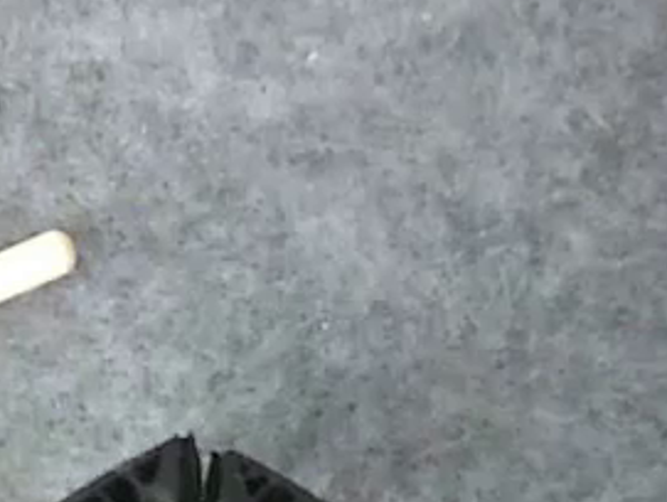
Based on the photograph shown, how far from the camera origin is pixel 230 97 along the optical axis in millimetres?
138

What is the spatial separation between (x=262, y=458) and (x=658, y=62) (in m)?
0.067

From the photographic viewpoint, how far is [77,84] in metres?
0.139

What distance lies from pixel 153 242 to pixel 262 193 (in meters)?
0.015

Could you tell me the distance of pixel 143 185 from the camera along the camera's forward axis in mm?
137

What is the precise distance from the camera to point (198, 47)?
0.139 metres

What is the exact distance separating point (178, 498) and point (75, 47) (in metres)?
0.059

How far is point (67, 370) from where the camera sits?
13.5 cm

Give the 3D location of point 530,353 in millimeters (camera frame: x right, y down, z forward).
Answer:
(23, 12, 135)

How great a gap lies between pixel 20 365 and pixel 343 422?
0.040 m

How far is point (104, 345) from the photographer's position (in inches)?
5.31

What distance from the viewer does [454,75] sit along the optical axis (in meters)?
0.138

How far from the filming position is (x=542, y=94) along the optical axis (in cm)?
13.8

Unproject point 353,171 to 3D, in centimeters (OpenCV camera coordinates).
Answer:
(0.2, -1.0, 13.7)

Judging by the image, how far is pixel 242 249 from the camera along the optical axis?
136mm

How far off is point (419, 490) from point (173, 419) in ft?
0.101

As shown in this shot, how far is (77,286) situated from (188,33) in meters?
0.035

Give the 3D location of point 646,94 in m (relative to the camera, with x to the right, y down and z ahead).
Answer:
(0.037, -0.019, 0.138)
